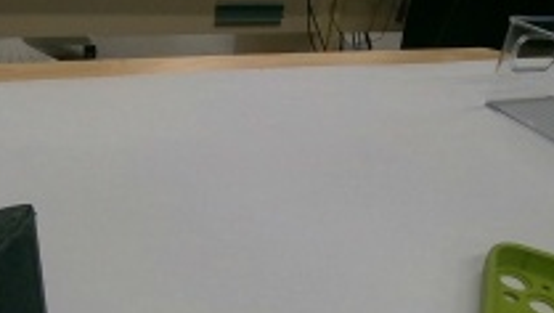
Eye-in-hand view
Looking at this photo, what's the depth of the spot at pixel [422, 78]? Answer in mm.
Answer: 537 mm.
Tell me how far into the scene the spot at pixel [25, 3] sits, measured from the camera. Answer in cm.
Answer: 136.1 cm.
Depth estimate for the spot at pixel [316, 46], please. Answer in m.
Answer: 1.813 m.
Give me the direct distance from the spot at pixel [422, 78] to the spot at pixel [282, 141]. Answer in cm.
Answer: 21.5 cm.
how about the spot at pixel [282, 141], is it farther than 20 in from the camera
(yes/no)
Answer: No.
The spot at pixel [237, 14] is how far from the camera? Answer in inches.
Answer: 64.4 in.
